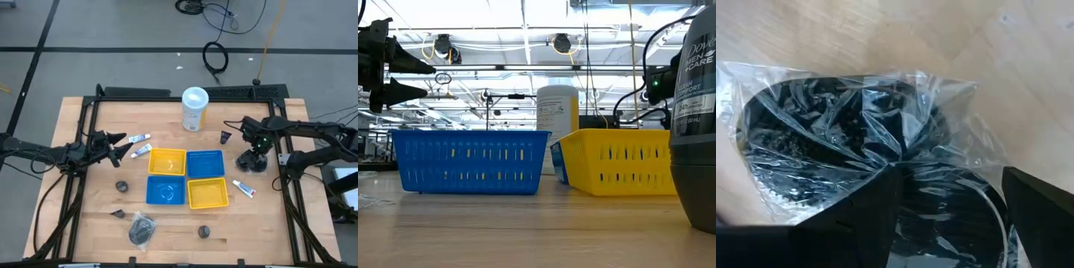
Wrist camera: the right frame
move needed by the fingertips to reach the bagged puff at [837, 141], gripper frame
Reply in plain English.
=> Should be 2.0 in to the left, 0.6 in up and 0.1 in forward.
